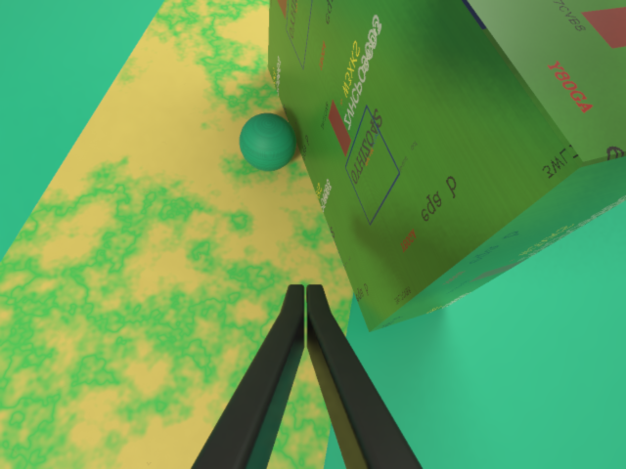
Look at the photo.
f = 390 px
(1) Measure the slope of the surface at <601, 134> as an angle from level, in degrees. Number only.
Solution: 0
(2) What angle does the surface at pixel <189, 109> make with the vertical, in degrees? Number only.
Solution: 90
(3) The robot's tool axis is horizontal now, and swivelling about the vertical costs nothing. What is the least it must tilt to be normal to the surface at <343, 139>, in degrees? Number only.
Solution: 0
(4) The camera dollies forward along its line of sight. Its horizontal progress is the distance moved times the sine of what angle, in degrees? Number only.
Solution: 26
